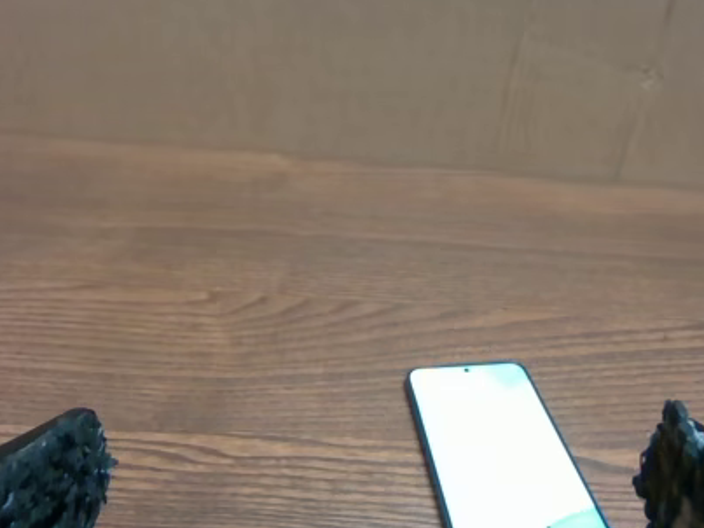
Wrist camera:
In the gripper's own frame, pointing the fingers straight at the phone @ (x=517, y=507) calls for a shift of 63 mm right and 158 mm down.
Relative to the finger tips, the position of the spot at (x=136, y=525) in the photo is lower.
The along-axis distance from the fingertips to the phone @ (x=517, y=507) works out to 113 mm.
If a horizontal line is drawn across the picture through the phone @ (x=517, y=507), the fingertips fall above it.
